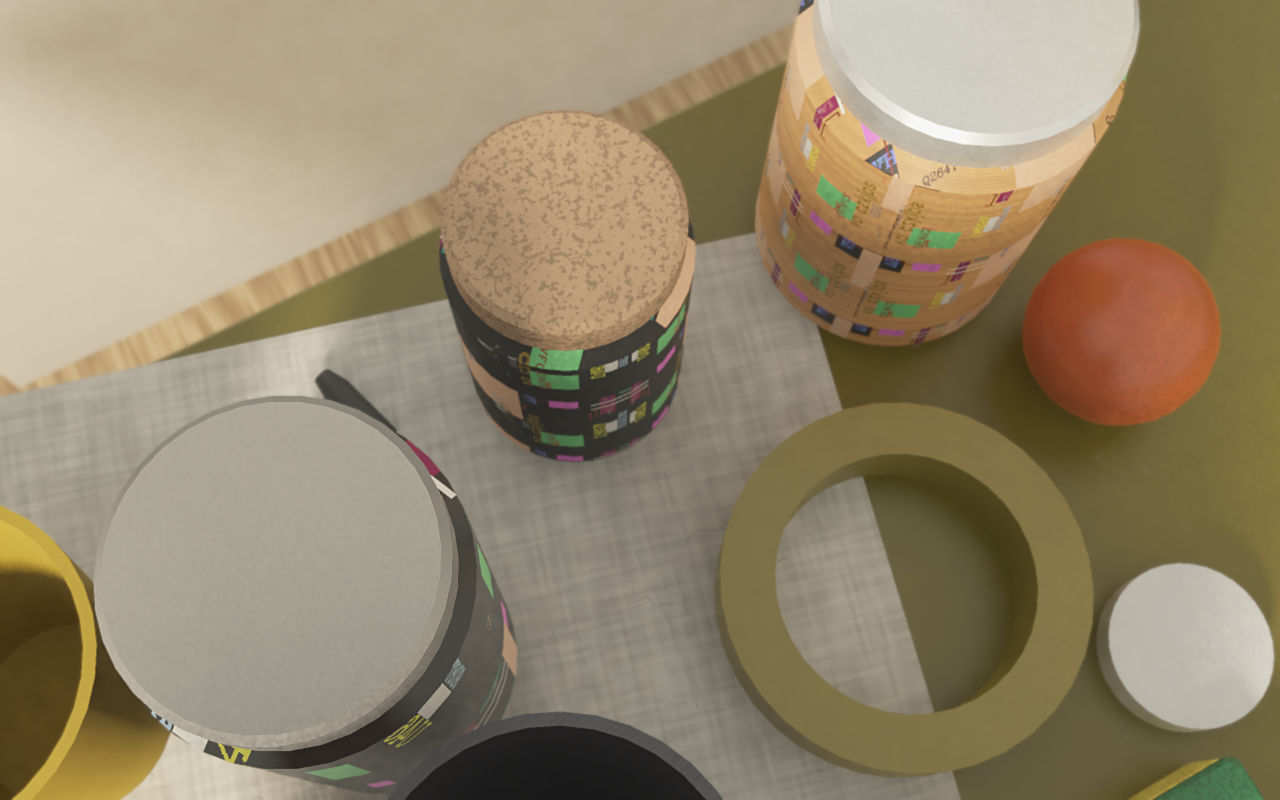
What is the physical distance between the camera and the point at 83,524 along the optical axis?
0.422m

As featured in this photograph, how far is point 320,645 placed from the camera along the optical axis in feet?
0.866

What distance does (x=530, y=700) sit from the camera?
0.407 m

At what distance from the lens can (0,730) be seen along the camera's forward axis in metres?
0.398

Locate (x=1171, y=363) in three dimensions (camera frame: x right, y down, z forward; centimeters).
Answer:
(15.2, -1.0, 39.1)

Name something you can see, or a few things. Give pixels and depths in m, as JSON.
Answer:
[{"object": "ball", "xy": [1121, 331], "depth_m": 0.390}]

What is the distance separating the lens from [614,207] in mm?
336

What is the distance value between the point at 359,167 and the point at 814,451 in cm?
76.8

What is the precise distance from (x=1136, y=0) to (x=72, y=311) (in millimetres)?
928

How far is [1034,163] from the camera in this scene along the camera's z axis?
0.336 meters

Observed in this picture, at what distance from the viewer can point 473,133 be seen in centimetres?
113.9

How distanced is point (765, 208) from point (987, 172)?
0.331 ft

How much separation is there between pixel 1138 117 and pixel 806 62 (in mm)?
182

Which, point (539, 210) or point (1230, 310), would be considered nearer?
point (539, 210)

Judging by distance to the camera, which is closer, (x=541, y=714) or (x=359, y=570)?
(x=359, y=570)

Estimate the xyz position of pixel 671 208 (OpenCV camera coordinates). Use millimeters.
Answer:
(8, -47, 336)

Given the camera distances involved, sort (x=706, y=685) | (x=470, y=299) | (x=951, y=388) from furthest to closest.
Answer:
(x=951, y=388), (x=706, y=685), (x=470, y=299)

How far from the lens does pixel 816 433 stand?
410mm
